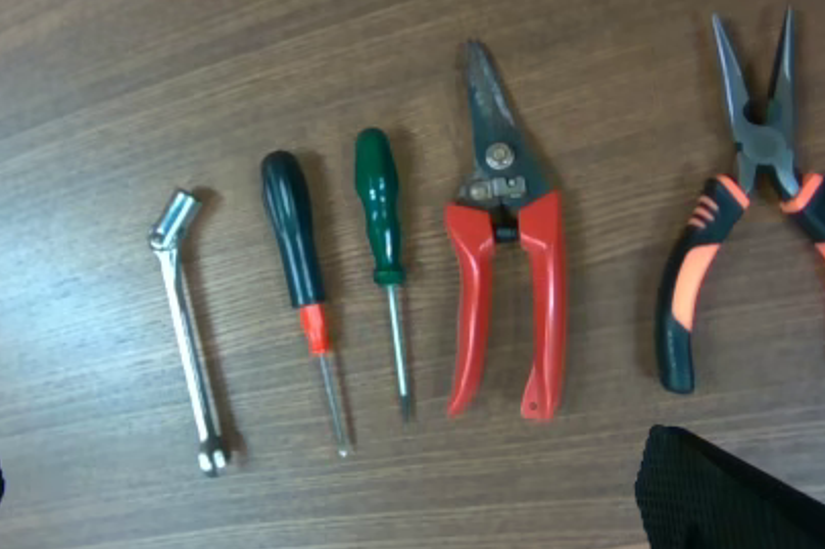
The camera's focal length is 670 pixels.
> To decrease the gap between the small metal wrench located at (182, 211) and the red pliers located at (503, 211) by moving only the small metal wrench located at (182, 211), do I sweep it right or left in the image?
right
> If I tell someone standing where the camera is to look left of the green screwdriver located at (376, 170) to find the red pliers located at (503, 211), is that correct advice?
no
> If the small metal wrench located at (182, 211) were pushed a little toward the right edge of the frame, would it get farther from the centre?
no
